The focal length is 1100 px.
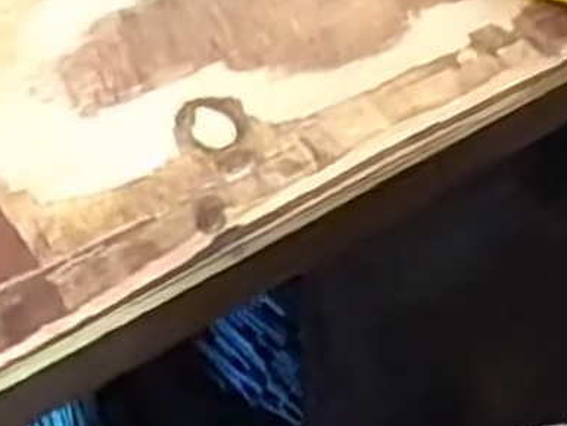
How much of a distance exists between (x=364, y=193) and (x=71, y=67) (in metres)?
0.114

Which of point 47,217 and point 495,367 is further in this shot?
point 495,367

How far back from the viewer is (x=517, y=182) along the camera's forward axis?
43.2 centimetres

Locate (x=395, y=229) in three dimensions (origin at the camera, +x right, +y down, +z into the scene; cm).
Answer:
(4.1, 0.6, 40.0)

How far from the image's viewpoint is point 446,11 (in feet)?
1.326

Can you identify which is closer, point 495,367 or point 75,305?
point 75,305

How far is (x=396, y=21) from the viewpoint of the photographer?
1.324 ft

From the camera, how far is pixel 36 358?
35.1 centimetres

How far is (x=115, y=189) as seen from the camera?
0.373 m

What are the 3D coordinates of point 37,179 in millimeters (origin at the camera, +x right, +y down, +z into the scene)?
(-82, -11, 376)

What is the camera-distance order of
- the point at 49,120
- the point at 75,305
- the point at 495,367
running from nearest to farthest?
the point at 75,305, the point at 49,120, the point at 495,367

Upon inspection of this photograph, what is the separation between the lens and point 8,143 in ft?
1.258

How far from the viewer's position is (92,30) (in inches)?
15.95

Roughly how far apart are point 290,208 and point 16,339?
0.096 m

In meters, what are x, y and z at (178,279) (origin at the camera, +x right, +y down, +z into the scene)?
(-0.033, 0.021, 0.360)

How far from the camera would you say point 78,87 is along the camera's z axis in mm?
394

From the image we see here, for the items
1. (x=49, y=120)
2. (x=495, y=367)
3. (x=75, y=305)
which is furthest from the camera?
(x=495, y=367)

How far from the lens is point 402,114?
37.9 centimetres

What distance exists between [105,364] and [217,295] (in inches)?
1.72

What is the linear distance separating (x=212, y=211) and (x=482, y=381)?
0.433ft

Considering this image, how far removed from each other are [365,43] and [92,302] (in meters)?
0.135

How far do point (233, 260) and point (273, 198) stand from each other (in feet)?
0.081

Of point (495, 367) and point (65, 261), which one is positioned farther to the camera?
point (495, 367)
